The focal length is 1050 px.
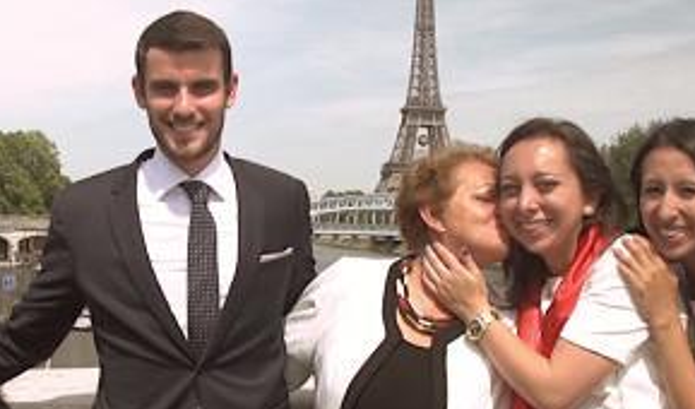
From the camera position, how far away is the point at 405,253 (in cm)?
289

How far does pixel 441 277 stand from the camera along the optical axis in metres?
2.65

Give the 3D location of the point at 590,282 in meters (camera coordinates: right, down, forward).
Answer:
(0.58, 0.19, 2.62)

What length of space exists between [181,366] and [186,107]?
2.18 ft

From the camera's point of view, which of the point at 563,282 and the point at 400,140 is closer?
the point at 563,282

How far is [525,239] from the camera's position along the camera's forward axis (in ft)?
8.72

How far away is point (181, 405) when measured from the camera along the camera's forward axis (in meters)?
2.56

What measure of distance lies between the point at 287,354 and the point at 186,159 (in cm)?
59

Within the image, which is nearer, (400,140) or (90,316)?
(90,316)

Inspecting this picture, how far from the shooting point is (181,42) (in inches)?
105

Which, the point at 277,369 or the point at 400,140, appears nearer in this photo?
the point at 277,369

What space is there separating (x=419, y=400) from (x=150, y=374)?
671mm

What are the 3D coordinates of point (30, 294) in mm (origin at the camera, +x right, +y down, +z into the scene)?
(-858, 241, 2754)

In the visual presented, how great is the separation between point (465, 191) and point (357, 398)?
2.02 ft

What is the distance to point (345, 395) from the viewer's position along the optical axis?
2.59 meters

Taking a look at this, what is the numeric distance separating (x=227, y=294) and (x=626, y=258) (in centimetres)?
97

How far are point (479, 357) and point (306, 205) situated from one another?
0.63 metres

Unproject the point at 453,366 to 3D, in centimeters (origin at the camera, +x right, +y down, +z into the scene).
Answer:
(26, 40, 263)

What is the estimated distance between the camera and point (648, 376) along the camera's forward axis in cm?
262

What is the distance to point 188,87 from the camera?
2693 mm

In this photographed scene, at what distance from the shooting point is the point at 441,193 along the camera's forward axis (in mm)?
2807
